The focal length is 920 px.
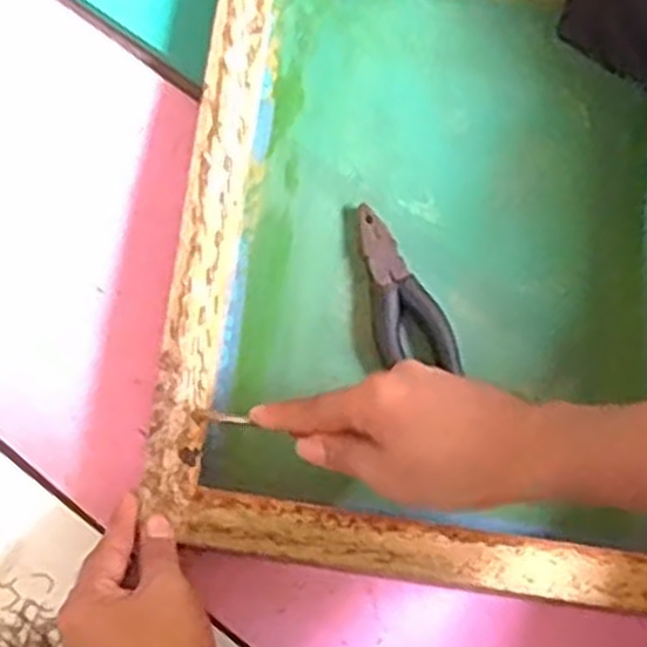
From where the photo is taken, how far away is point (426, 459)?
1.575 feet

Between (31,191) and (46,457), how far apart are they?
0.628 feet

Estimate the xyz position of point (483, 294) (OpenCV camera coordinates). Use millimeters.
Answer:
(106, -17, 643)

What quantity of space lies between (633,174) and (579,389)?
15.4 centimetres

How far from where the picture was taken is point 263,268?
2.074 feet

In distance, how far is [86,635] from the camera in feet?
1.546

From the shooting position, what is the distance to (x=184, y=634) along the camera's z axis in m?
0.466

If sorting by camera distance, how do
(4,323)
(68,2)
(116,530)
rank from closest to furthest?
(116,530), (4,323), (68,2)

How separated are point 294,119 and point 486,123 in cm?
13.4

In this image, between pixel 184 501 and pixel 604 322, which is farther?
pixel 604 322

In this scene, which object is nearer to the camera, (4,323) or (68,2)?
(4,323)

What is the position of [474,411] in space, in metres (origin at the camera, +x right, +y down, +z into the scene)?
(0.077, 0.047, 0.480)

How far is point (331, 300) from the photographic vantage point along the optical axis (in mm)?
628

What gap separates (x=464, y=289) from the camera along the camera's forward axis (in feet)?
2.112

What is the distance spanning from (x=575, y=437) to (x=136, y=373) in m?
0.292

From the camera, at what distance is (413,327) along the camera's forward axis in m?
0.617

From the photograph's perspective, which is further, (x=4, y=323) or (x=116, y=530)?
(x=4, y=323)

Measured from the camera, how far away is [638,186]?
0.663m

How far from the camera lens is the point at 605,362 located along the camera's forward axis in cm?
62.5

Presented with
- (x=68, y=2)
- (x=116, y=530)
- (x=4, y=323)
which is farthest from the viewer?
(x=68, y=2)

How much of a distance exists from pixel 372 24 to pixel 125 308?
10.76 inches

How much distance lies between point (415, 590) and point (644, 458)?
197mm

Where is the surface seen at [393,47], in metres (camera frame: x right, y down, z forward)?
(0.048, -0.193, 0.692)
